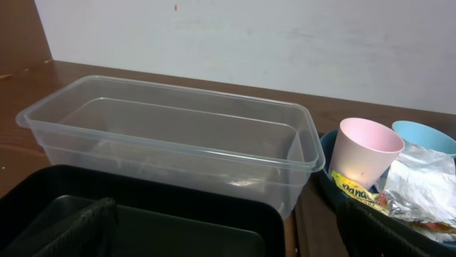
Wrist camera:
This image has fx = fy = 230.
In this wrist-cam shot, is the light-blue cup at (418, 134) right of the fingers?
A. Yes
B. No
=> A.
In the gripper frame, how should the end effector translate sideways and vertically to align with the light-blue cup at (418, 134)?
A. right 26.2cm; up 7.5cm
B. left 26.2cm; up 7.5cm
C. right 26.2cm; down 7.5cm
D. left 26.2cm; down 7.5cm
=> C.
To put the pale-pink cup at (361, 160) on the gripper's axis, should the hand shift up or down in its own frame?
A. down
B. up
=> A.
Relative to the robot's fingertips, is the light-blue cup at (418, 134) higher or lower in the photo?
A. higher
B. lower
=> A.
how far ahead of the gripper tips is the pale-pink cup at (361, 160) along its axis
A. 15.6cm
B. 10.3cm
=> A.
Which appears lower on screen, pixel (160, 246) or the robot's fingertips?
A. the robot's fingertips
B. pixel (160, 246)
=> B.
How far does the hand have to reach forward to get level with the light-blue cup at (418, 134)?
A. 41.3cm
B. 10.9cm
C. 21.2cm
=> C.
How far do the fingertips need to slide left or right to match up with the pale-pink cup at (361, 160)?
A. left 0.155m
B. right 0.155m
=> B.
